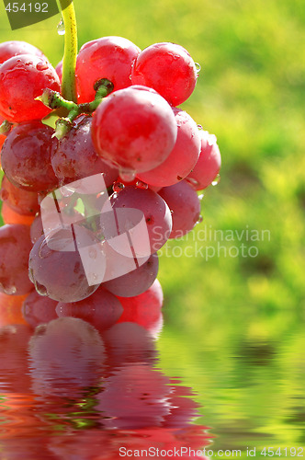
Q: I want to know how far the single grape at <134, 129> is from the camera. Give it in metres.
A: 0.225 metres
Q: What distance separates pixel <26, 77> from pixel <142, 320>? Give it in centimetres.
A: 9.1 centimetres
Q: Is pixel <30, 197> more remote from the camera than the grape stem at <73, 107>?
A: Yep
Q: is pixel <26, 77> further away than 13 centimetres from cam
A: Yep
